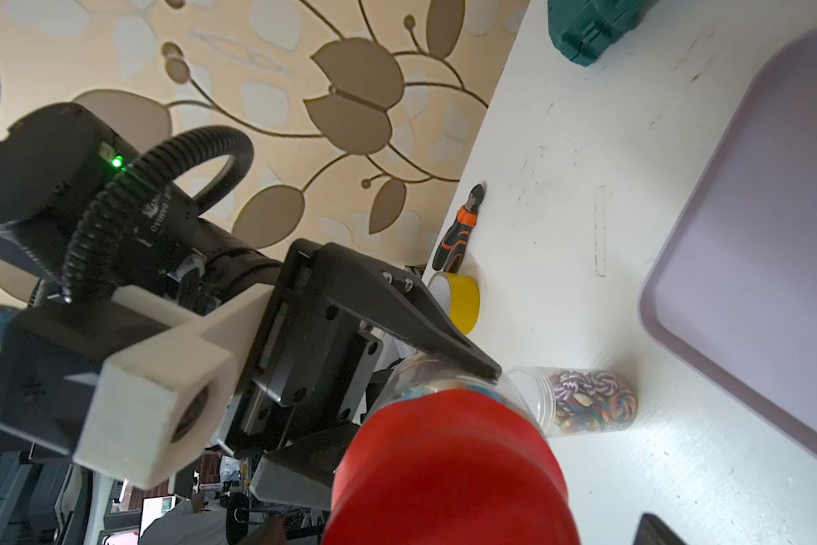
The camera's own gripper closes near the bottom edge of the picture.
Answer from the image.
(1) Which way and how far, on each of its three axes, should the hand travel to reach the green case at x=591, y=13 (cm)?
Solution: Shift 13.1 centimetres to the right, 17.0 centimetres up and 38.9 centimetres forward.
